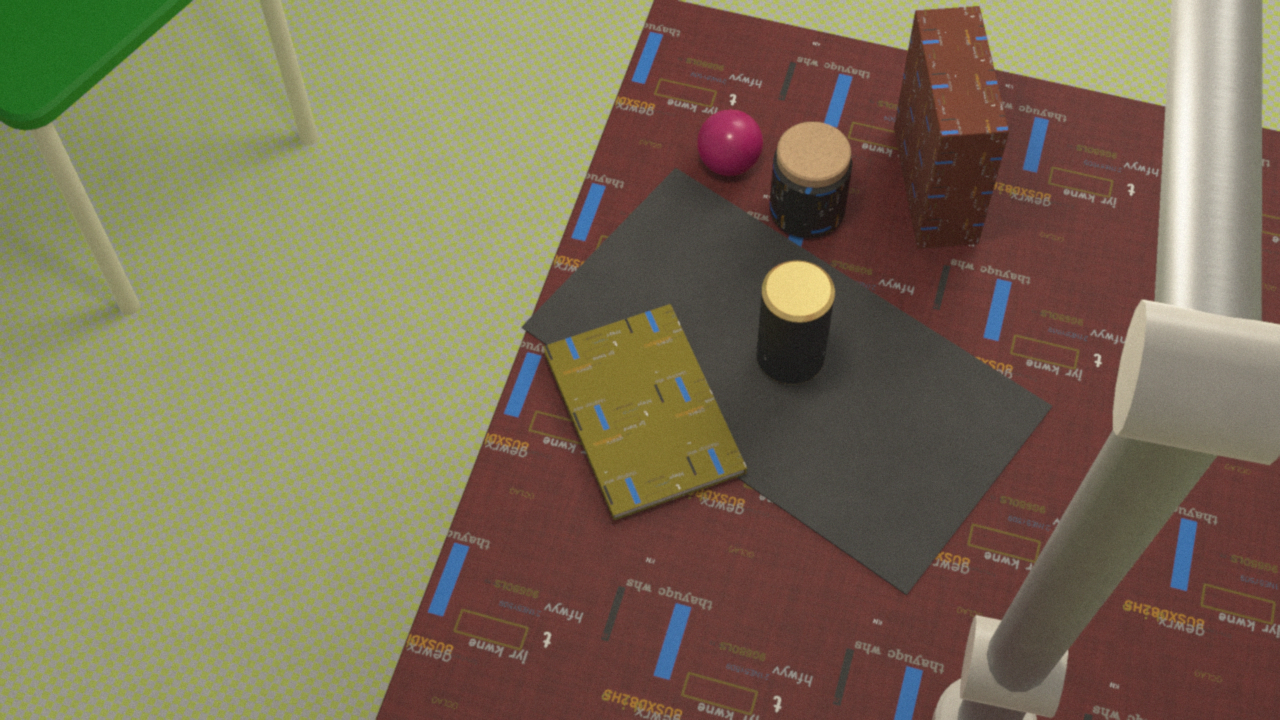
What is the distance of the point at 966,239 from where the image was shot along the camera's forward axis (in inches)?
68.92

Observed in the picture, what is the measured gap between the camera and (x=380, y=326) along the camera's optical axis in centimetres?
251.5

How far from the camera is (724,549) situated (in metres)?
1.596

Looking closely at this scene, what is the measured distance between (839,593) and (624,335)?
0.326 meters

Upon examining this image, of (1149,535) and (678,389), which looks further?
(678,389)

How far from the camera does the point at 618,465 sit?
63.98 inches

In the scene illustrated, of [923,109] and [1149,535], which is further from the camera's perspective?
[923,109]

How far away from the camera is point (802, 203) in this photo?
1710 mm

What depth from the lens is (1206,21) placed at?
95.7 centimetres

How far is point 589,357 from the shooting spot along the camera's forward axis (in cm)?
168.4

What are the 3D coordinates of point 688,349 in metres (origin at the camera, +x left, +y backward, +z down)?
(-0.047, -1.687, -0.010)

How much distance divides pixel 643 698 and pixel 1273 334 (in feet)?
2.743

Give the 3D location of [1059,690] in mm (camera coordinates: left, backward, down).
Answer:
(-317, -1328, 250)

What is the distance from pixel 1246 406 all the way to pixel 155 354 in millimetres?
1958

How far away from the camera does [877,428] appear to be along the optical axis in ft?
5.426

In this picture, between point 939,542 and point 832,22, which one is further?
point 832,22

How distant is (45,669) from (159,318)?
53.5 centimetres
